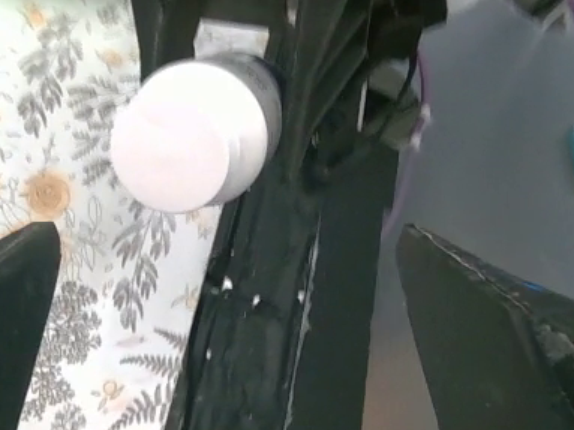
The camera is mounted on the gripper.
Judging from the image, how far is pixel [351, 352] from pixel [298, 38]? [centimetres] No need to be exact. It's about 27cm.
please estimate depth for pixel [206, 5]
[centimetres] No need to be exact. Roughly 26cm.
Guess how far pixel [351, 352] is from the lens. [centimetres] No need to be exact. It's roughly 43cm from the lens.
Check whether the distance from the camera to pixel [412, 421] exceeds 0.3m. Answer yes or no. Yes.
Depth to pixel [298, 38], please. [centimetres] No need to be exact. 21cm.
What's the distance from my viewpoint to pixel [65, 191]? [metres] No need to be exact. Somewhere near 0.37m.
